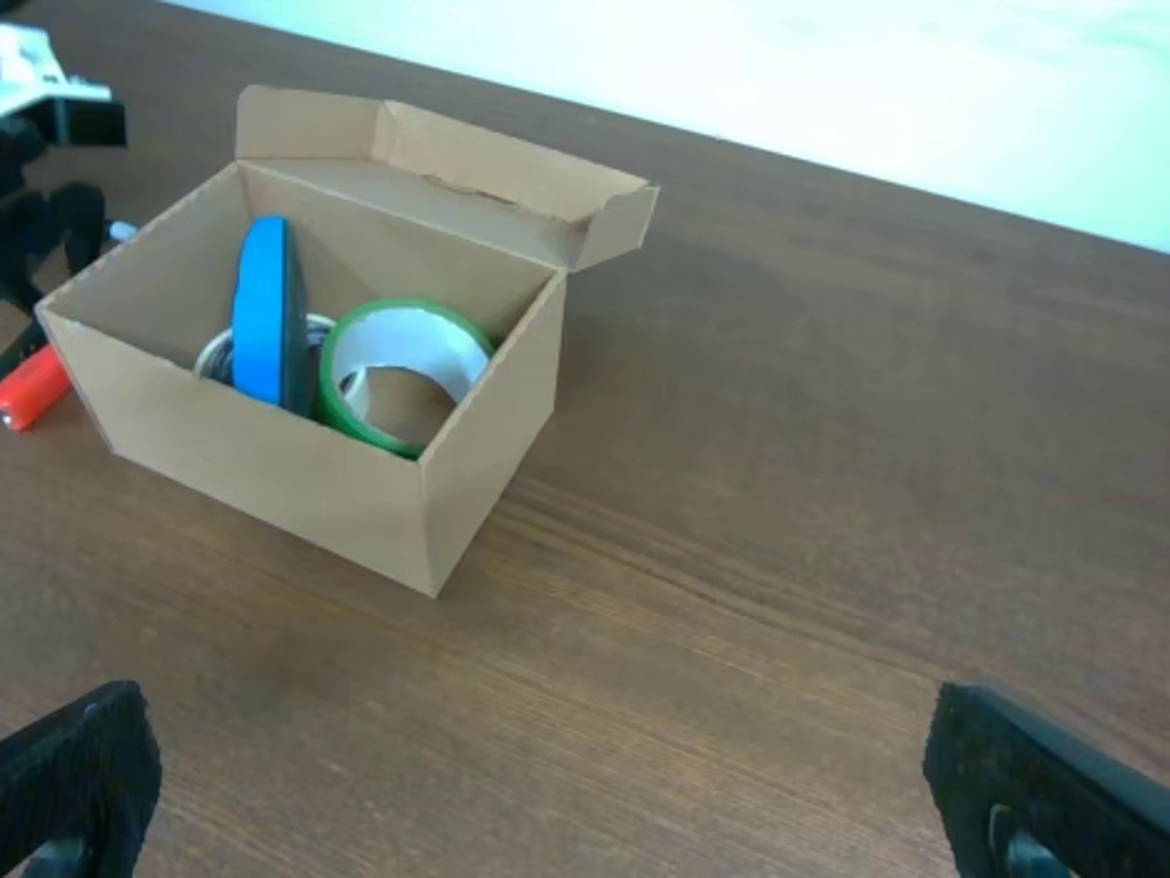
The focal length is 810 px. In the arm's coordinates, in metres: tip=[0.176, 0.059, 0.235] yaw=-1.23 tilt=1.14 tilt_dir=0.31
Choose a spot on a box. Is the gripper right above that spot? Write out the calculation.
Box: pixel (447, 215)
Spot straight below the gripper: below the image
Gap right in the image ≈ -0.047 m
Gap up in the image ≈ 0.330 m
Image right, in the arm's axes = (cos(yaw), sin(yaw)) = (cos(-1.23), sin(-1.23)) = (0.334, -0.942)
Image up, in the arm's axes = (-sin(yaw), cos(yaw)) = (0.942, 0.334)
Move = gap right × image right + gap up × image up = -0.047 × (0.334, -0.942) + 0.330 × (0.942, 0.334) = (0.295, 0.154) m
New position = tip + move = (0.176, 0.059) + (0.295, 0.154) = (0.471, 0.213) m
Distance to move = √(0.295² + 0.154²) = 0.333 m
Lined up (within 0.02 m)? 0.333 ≥ 0.02, so no
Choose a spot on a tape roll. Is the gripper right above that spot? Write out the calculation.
Tape roll: pixel (402, 332)
Spot straight below the gripper: below the image
Gap right in the image ≈ -0.065 m
Gap up in the image ≈ 0.269 m
Image right, in the arm's axes = (cos(yaw), sin(yaw)) = (cos(-1.23), sin(-1.23)) = (0.334, -0.942)
Image up, in the arm's axes = (-sin(yaw), cos(yaw)) = (0.942, 0.334)
Move = gap right × image right + gap up × image up = -0.065 × (0.334, -0.942) + 0.269 × (0.942, 0.334) = (0.232, 0.151) m
New position = tip + move = (0.176, 0.059) + (0.232, 0.151) = (0.408, 0.210) m
Distance to move = √(0.232² + 0.151²) = 0.277 m
Lined up (within 0.02 m)? 0.277 ≥ 0.02, so no
